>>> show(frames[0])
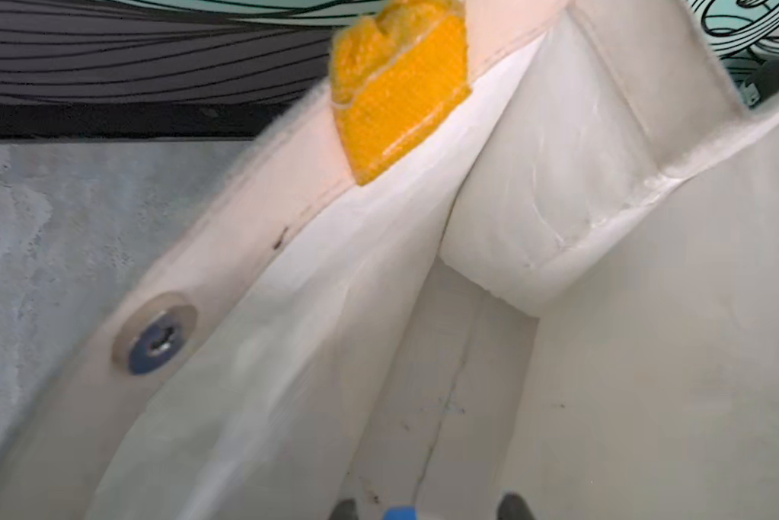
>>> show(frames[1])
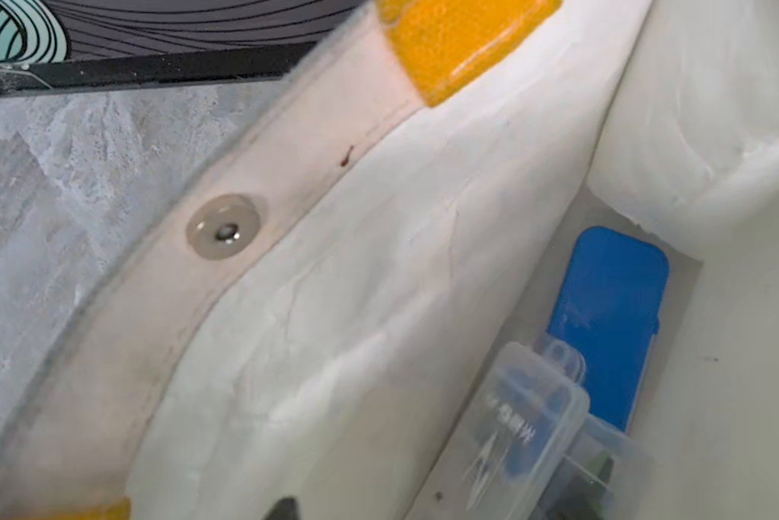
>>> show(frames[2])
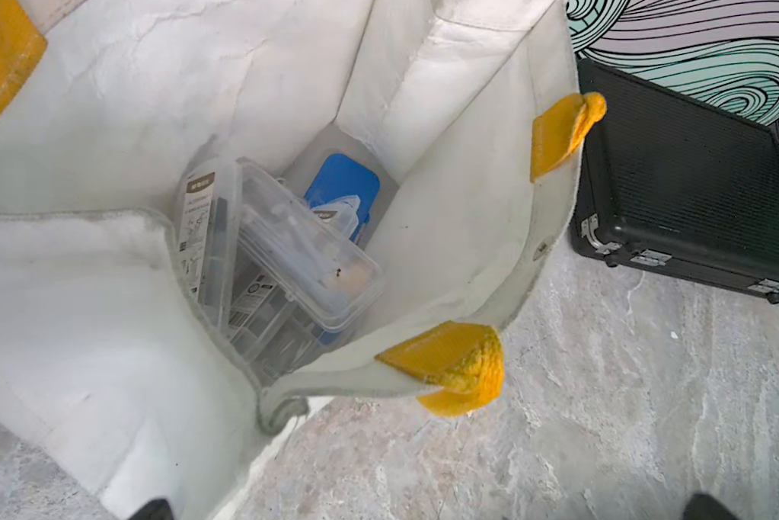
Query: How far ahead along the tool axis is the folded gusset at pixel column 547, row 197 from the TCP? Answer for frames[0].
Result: Approx. 0.111 m.
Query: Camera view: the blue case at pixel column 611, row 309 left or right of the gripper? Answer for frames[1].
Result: Right.
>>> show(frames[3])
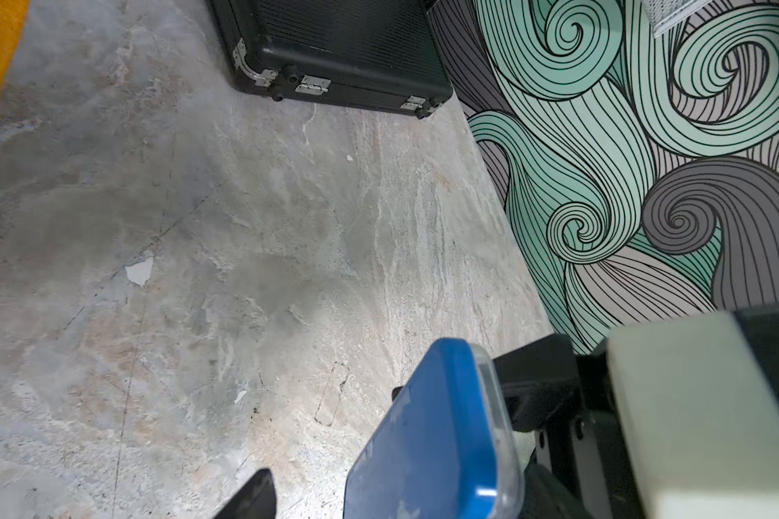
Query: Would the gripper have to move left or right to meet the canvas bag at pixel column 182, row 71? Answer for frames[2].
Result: Left.
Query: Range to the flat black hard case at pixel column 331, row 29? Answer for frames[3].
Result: Approx. 0.359 m.
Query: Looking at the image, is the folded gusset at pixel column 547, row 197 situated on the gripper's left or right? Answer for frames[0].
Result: Right.
